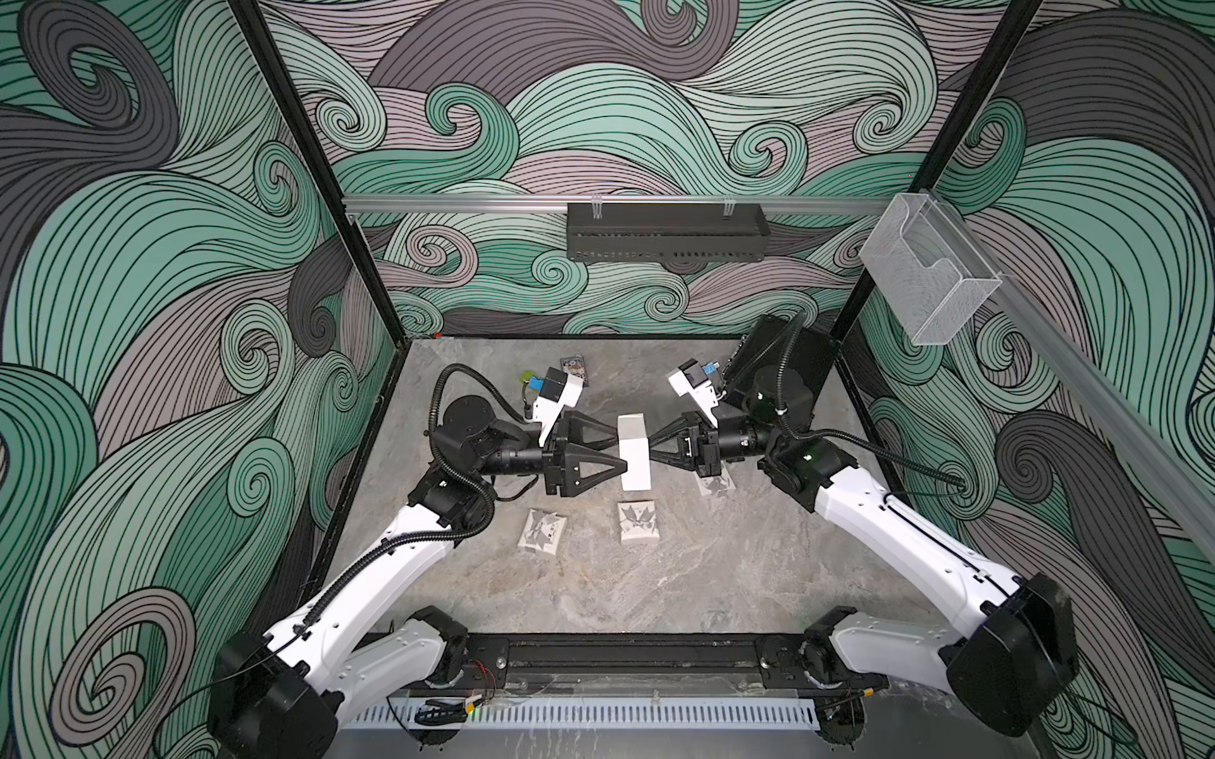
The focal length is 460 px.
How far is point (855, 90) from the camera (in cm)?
83.2
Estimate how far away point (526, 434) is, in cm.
58.9
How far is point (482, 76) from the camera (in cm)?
80.8
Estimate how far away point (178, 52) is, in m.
0.620
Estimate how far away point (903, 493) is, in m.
1.000
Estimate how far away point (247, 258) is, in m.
0.740
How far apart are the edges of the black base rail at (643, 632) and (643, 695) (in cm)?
8.7
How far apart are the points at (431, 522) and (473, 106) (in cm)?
73.5
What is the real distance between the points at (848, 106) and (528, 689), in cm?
115.1
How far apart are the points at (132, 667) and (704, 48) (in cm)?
119.2
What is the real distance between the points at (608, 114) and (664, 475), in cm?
71.9
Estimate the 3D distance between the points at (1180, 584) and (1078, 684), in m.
0.223
